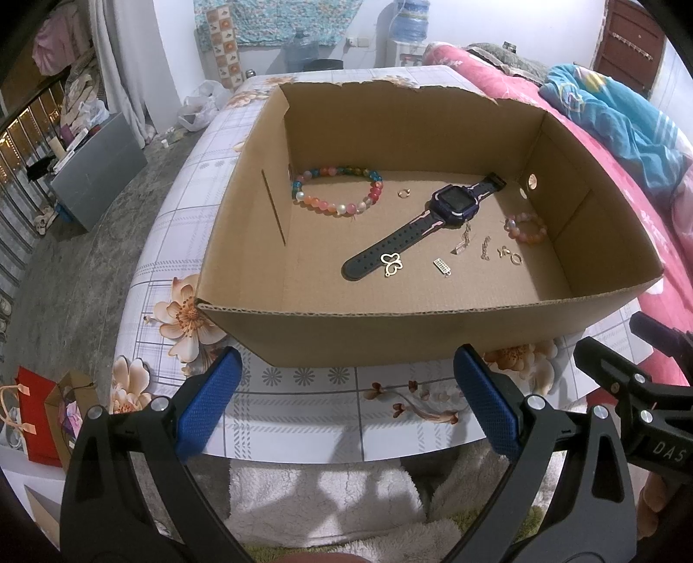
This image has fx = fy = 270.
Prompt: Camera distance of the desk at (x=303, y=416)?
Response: 16.3 centimetres

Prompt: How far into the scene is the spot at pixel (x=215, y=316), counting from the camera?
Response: 8.9 centimetres

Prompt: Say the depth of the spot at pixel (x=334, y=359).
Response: 15.2 centimetres

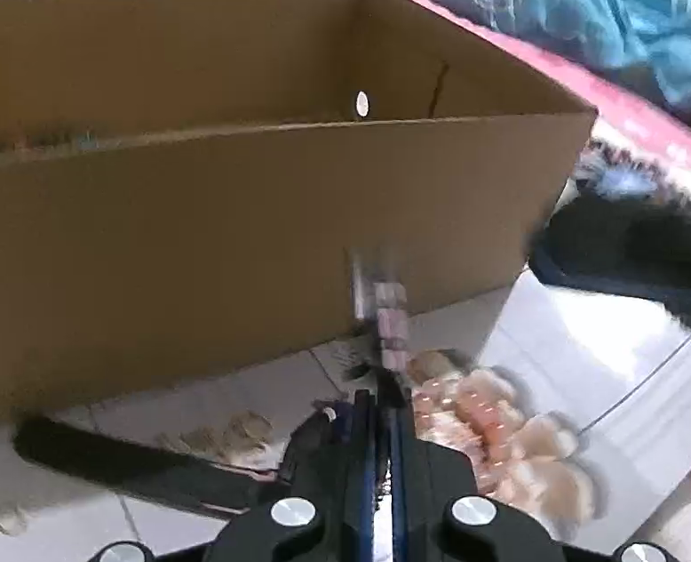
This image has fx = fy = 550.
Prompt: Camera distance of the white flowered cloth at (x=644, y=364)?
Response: 26.5 centimetres

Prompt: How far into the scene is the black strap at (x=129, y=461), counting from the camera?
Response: 17.9 centimetres

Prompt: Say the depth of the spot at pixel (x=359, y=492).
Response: 8.7 centimetres

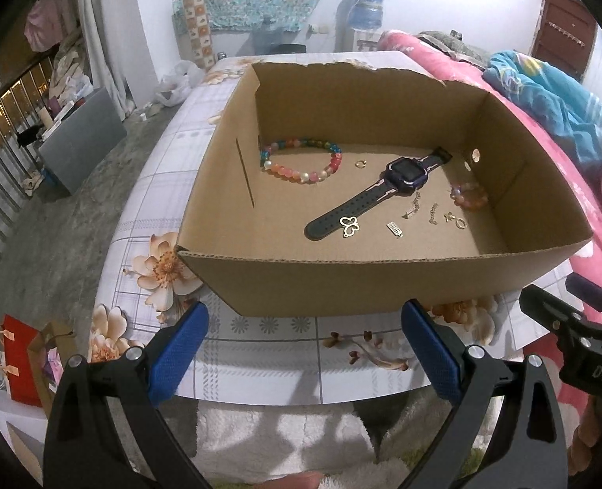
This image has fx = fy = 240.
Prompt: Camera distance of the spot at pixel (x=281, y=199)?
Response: 23.9 centimetres

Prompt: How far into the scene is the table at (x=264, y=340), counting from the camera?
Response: 17.5 centimetres

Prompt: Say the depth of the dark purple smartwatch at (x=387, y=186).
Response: 23.7 centimetres

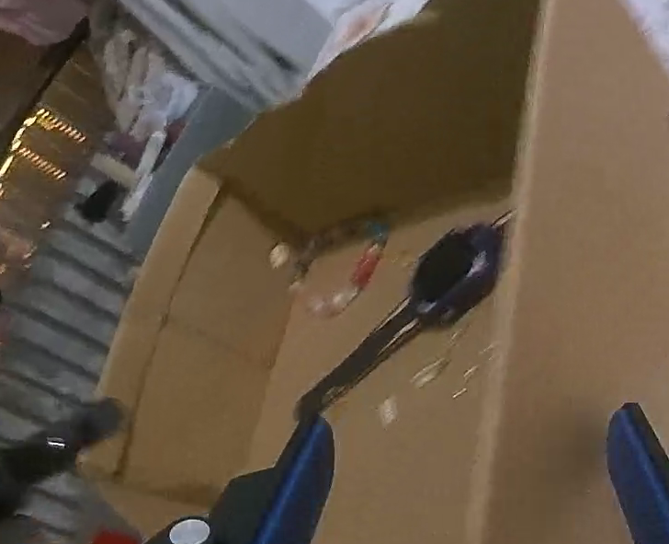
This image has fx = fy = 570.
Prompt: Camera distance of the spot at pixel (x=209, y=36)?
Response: 183.7 centimetres

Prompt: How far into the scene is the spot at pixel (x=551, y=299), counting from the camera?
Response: 10.5 centimetres

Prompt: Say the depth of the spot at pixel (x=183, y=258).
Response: 36.5 centimetres

